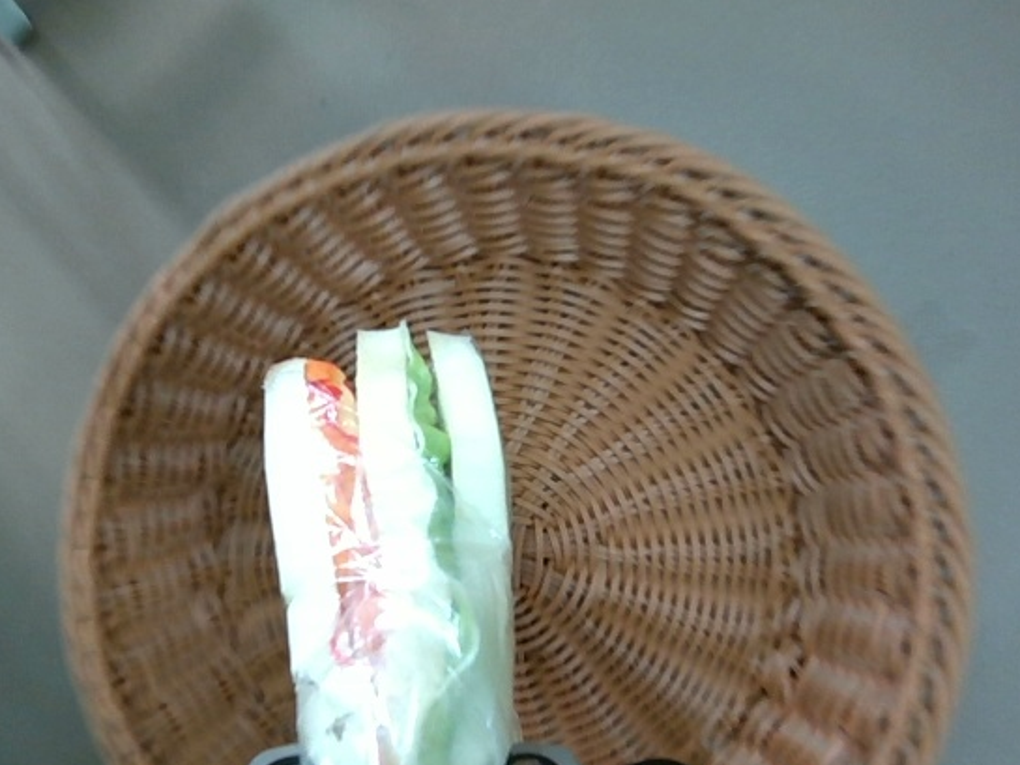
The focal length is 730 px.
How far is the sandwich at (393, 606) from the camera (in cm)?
14.2
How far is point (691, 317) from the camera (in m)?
0.260
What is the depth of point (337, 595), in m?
0.133
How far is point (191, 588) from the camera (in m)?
0.281
